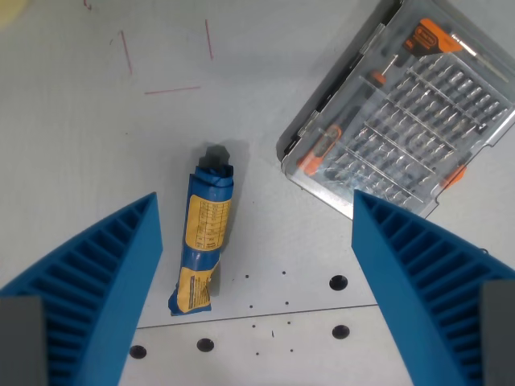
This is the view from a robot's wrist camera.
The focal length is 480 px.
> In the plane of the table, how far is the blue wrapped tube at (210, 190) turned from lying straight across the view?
~79°
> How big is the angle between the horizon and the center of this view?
~65°
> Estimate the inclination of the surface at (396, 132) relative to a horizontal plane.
~3°
